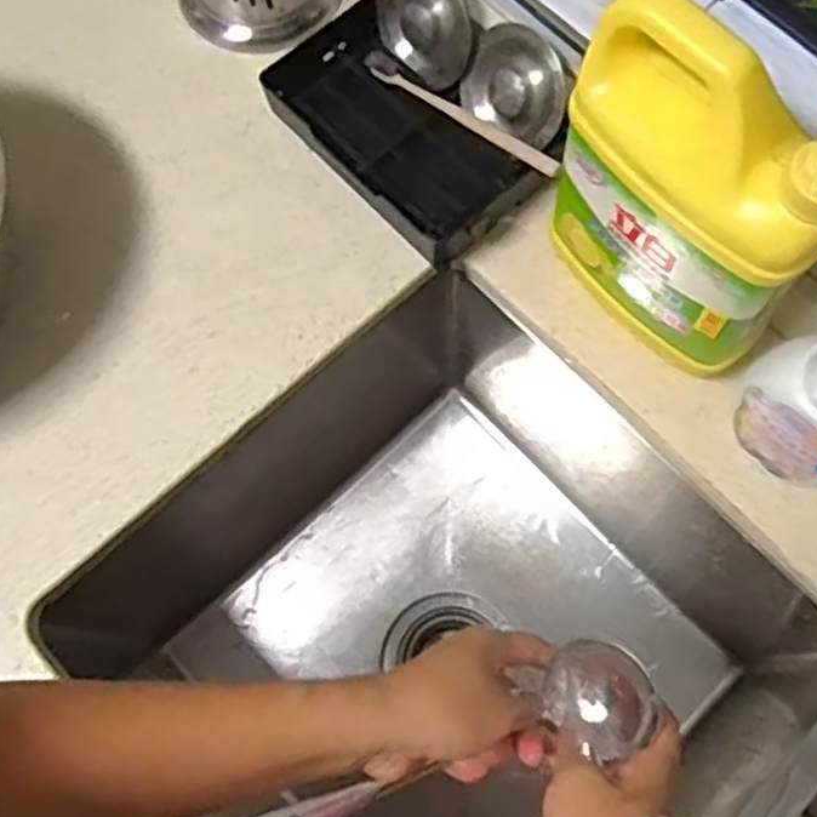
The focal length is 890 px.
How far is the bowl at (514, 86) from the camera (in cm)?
59.3
